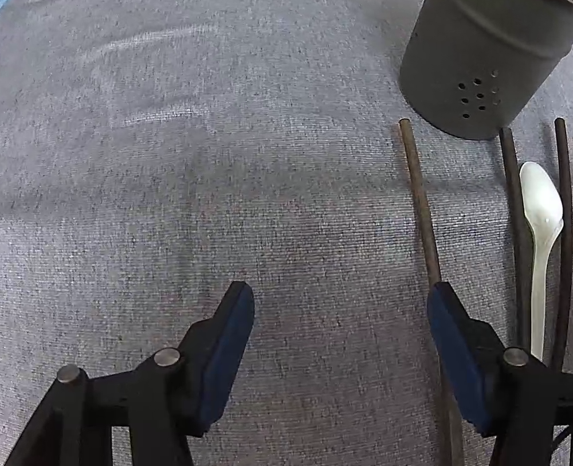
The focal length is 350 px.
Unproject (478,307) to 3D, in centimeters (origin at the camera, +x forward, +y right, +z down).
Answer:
(13.6, 8.3, 3.5)

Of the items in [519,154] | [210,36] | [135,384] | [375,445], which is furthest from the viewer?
[210,36]

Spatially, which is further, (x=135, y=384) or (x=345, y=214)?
(x=345, y=214)

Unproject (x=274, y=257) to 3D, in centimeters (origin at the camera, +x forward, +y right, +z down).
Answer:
(14.3, -0.5, 1.0)

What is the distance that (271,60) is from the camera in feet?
0.594

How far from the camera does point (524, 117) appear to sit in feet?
0.577

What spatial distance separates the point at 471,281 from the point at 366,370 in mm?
62

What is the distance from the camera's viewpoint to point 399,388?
0.125 metres

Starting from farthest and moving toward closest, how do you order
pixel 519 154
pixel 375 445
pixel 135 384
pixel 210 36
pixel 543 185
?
1. pixel 210 36
2. pixel 519 154
3. pixel 543 185
4. pixel 375 445
5. pixel 135 384

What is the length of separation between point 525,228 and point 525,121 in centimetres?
8.4

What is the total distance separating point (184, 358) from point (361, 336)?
75 mm

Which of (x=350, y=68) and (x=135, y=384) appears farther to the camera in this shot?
(x=350, y=68)

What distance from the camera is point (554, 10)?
0.265ft

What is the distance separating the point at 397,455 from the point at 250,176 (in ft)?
0.441

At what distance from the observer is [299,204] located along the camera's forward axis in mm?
151

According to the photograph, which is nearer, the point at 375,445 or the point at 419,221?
the point at 375,445

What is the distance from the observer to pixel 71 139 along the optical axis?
160mm

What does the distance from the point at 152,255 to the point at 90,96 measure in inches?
4.24

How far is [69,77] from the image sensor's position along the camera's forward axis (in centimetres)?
17.6

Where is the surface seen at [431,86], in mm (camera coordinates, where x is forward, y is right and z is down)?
(153, 71, -73)

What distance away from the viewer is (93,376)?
0.123m

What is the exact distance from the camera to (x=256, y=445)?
0.117 metres

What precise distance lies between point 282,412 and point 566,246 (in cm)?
16.1
